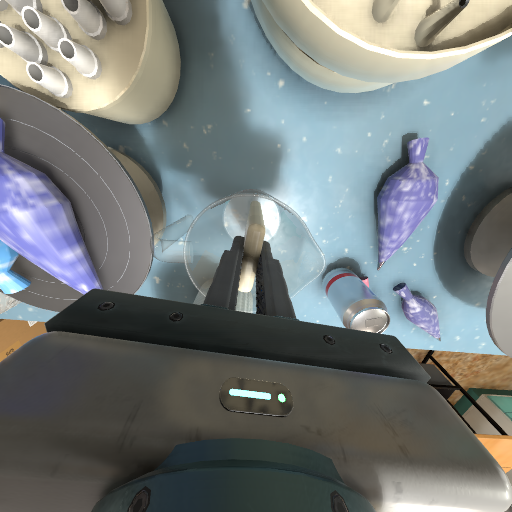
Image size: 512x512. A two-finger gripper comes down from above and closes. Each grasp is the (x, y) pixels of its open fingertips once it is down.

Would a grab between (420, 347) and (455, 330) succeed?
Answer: No

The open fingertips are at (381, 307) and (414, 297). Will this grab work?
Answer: No

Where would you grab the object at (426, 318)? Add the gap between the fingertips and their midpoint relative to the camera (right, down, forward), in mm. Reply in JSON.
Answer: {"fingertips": [[400, 322], [437, 301]], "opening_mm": 82, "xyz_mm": [342, 119, 400]}

